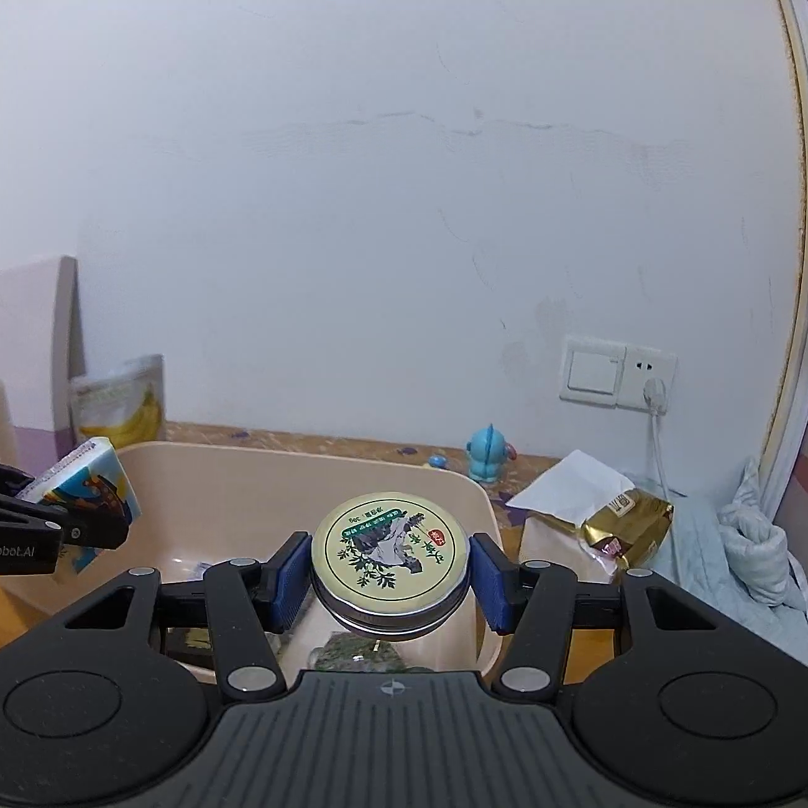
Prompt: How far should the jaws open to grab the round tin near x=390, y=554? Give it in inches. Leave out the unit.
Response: 1.7

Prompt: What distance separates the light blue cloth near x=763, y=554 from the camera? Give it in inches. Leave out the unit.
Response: 16.0

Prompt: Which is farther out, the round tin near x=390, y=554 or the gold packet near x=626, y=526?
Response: gold packet

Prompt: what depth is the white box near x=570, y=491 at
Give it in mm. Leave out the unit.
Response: 416

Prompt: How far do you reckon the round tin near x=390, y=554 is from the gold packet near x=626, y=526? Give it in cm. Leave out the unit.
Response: 32.3

